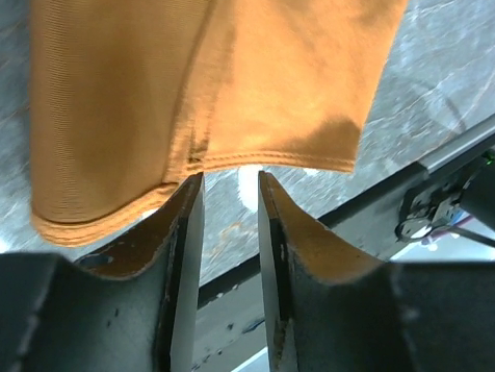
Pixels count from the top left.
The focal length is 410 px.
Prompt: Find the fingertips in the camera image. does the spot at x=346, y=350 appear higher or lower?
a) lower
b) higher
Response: a)

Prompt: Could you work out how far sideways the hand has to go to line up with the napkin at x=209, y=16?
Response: 0.3 inches left

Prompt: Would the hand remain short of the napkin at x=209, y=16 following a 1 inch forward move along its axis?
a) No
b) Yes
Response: b)

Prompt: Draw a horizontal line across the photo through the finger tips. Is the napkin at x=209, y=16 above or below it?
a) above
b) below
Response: a)

